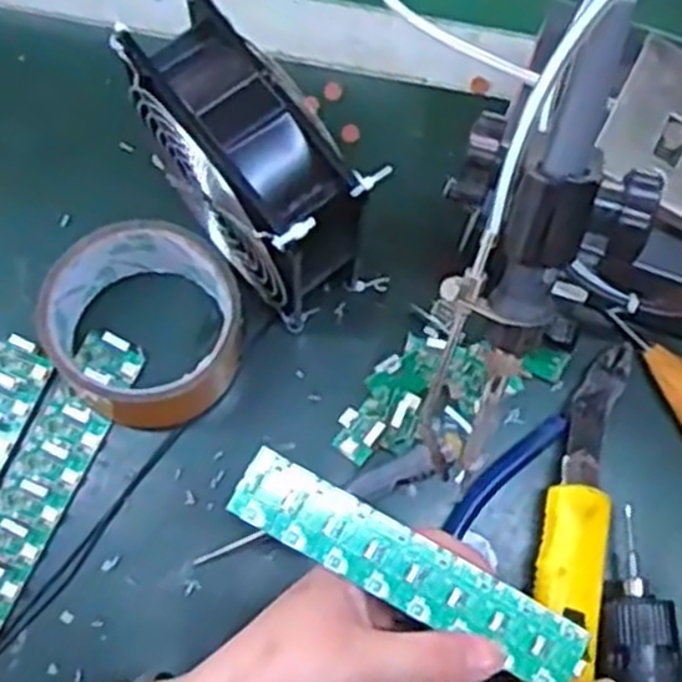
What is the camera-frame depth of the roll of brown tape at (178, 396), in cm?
45.2
